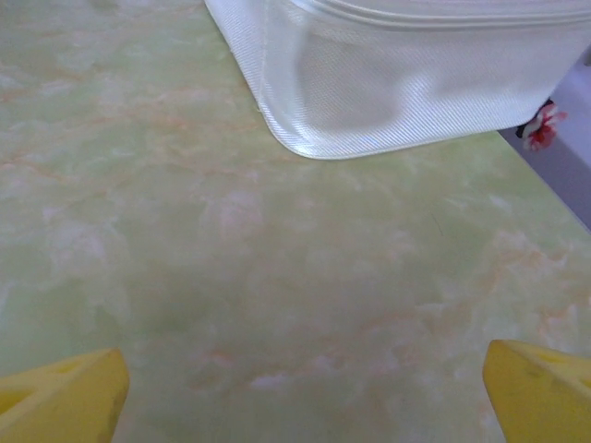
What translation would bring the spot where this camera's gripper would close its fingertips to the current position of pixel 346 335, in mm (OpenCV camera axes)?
(20, 14, 68)

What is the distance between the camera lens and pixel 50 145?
20.4 centimetres

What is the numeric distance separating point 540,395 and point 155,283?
5.79 inches

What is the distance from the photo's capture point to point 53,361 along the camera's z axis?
0.140 m

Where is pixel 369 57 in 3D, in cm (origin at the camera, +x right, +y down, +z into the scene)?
(3.5, -8.0, 17.3)

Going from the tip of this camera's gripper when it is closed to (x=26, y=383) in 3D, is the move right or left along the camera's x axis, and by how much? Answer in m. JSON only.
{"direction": "left", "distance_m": 0.057}

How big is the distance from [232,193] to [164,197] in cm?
3.6

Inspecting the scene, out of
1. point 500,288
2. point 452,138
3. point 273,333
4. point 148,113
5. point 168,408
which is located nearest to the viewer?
point 168,408

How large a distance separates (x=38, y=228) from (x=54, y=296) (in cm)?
4.0

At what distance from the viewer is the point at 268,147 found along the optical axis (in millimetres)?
225

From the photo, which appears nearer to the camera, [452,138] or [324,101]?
[324,101]

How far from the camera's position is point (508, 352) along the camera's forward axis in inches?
3.25

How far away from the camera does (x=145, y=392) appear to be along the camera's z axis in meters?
0.138

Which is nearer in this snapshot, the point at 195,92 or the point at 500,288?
the point at 500,288

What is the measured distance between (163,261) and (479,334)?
15.4cm

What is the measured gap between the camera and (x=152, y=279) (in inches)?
6.51

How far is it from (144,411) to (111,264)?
0.068 metres

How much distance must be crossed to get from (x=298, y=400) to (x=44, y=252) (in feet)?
0.438

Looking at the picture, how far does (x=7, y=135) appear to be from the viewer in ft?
0.670

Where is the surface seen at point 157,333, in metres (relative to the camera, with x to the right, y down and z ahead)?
(-0.060, 0.047, 0.152)

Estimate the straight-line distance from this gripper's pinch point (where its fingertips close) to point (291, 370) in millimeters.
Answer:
62

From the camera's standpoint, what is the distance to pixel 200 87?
251 millimetres

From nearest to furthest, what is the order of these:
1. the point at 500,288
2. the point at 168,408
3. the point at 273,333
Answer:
the point at 168,408
the point at 273,333
the point at 500,288

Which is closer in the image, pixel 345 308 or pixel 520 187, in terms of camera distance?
pixel 345 308

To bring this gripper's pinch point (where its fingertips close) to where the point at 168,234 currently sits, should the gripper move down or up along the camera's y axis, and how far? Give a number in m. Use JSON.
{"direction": "up", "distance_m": 0.030}

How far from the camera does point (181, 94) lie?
24.4cm

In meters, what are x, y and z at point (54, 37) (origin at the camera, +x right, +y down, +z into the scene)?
(-0.180, -0.137, 0.264)
